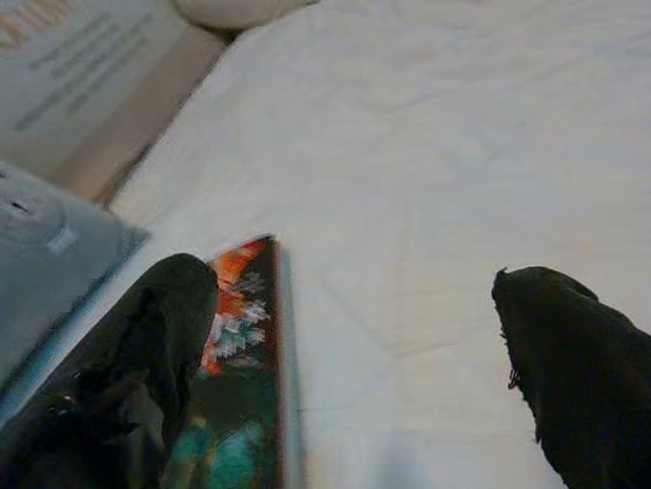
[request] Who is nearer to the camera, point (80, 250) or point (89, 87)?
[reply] point (80, 250)
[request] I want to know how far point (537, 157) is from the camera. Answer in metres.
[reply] 0.300 m
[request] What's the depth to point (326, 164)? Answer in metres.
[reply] 0.413 m
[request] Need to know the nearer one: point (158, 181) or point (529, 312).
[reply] point (529, 312)
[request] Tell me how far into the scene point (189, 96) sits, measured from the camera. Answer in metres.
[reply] 0.800 m
